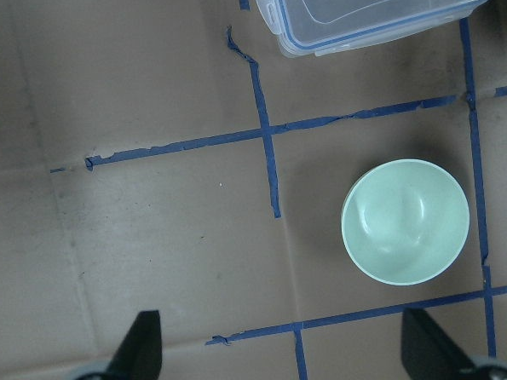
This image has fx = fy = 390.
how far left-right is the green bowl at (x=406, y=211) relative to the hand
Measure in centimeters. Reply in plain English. Measured left/right from the fingertips, the green bowl at (x=406, y=211) sits 16.9 centimeters right.
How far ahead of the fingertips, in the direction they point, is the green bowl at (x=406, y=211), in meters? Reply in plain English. The approach-axis offset between the TCP and the green bowl at (x=406, y=211) is 0.300 meters.
